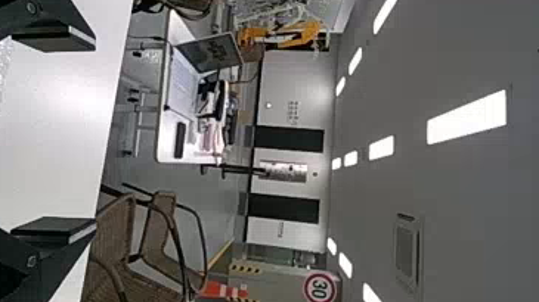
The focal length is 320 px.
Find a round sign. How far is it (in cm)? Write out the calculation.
Location: (319, 285)
Opposite edges: (303, 290), (335, 290)
Size in pixels = 335 − 303 = 32 px
Actual size ≈ 44.0 cm
Distance = focal length × actual size ÷ size in pixels = 320 × 44.0 ÷ 32 = 440.0 cm
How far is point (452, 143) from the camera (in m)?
2.995
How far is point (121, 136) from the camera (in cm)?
227.9
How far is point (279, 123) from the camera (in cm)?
1005.8
